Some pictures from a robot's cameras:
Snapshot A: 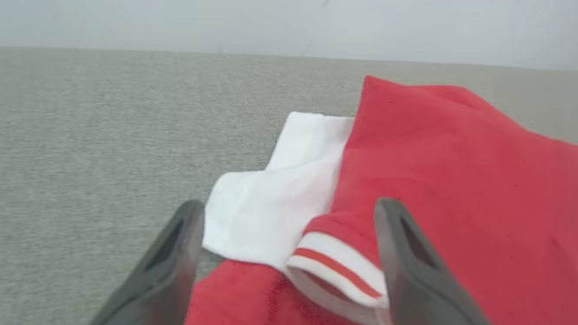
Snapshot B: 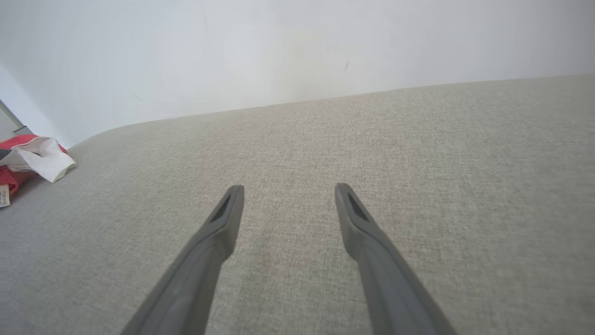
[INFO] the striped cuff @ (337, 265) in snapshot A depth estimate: 0.141 m
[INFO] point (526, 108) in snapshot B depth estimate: 0.169 m
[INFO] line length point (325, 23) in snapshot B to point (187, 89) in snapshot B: 0.375 m
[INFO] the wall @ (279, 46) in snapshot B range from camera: 0.444 m
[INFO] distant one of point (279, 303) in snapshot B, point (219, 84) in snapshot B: Point (219, 84) in snapshot B
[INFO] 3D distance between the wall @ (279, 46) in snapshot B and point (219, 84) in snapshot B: 0.177 m
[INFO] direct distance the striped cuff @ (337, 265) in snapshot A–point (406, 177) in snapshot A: 0.055 m
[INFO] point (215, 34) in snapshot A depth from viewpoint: 0.512 m
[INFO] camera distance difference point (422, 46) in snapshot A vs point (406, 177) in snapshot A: 0.420 m
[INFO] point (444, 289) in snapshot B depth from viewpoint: 0.089 m
